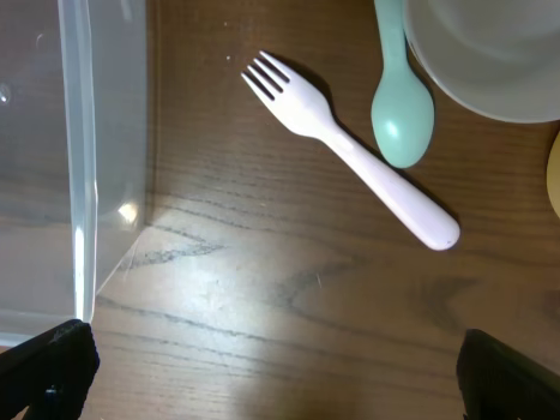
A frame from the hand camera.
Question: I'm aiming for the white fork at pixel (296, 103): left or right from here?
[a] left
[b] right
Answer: [b] right

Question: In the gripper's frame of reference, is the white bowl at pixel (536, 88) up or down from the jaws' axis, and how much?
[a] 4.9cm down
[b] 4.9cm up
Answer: [b] 4.9cm up

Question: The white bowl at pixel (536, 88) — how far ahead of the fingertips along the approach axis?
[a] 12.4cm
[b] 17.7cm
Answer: [a] 12.4cm

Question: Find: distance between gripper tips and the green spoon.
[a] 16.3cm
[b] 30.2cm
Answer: [a] 16.3cm

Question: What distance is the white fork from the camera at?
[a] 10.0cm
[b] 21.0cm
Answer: [b] 21.0cm

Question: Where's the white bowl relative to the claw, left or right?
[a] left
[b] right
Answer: [b] right

